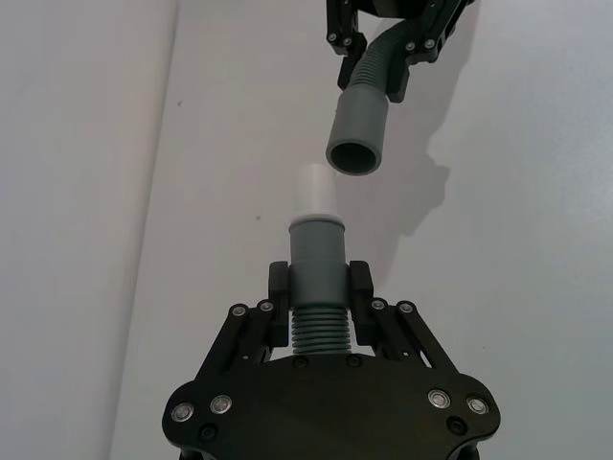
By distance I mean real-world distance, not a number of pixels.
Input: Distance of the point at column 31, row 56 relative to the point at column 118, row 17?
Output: 13.2 cm.
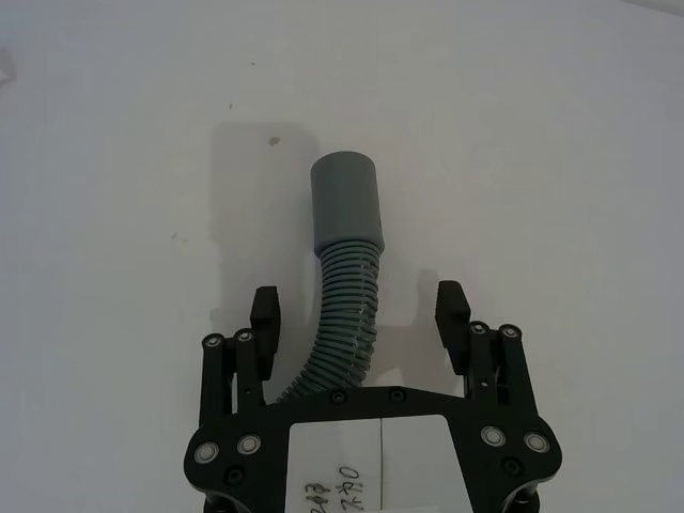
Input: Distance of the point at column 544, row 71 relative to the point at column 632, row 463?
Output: 17.4 cm.
